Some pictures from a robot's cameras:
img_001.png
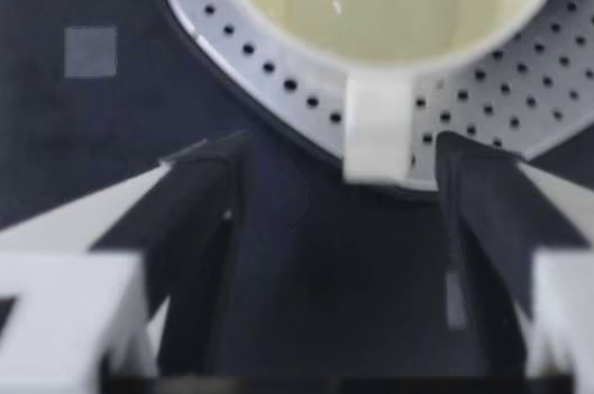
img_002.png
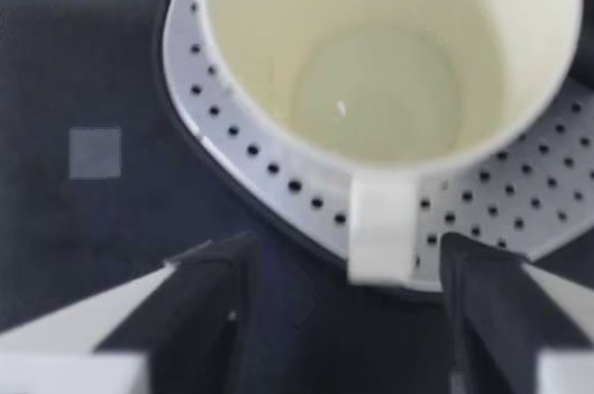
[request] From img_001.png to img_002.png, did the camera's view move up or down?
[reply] up
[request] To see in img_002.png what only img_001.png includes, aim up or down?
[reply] down
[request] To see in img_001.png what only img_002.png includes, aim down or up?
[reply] up
